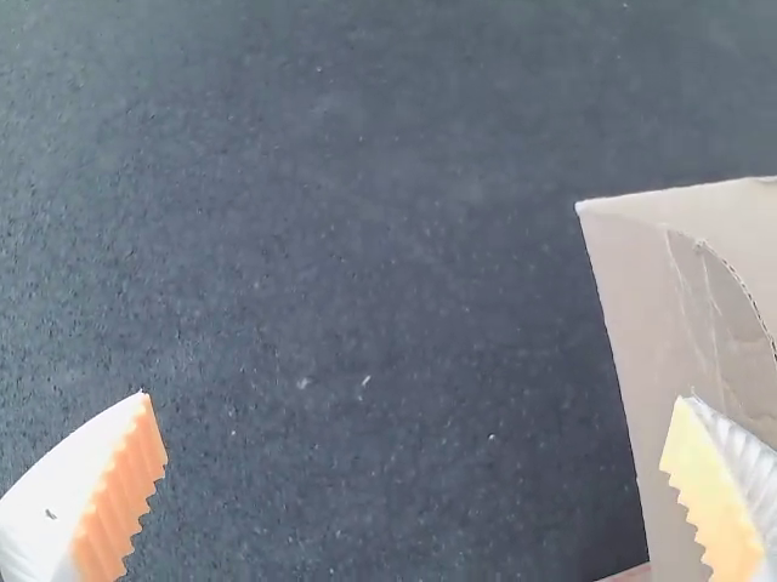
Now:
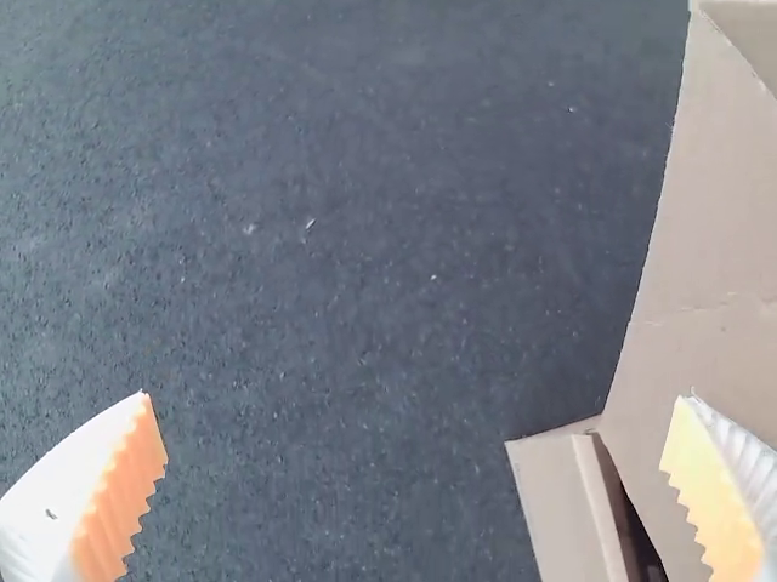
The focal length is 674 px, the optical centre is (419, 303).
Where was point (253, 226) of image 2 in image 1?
[307, 380]
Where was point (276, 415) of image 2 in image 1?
[332, 571]
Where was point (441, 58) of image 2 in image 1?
[500, 195]
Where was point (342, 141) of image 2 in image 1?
[399, 289]
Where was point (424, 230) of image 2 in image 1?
[483, 389]
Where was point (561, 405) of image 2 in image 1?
[609, 557]
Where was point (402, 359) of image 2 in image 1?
[459, 519]
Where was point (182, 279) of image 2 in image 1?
[233, 432]
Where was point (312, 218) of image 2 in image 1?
[368, 375]
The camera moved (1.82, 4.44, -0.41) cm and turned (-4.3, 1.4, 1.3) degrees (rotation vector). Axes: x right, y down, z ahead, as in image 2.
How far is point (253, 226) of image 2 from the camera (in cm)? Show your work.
Same point in image 1: (307, 380)
Lens distortion: small
Corrected for the turn = (307, 380) rotated by (4.3, -1.4, -1.3) degrees = (292, 332)
Shift in y = 332 - 226 = 106 px
Pixels from centre = 332 - 303 = 29 px
Depth = (focal length * move down - pixels from centre * move ahead) / shift = (674 * 4.44 - 29 * (-0.41)) / 106 = (2992.56 - (-11.89)) / 106 = 3004.45 / 106 = 28.3 cm
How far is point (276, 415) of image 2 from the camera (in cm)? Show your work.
Same point in image 1: (332, 571)
Lens distortion: too large to triangulate
Estimated depth: about 25.6 cm
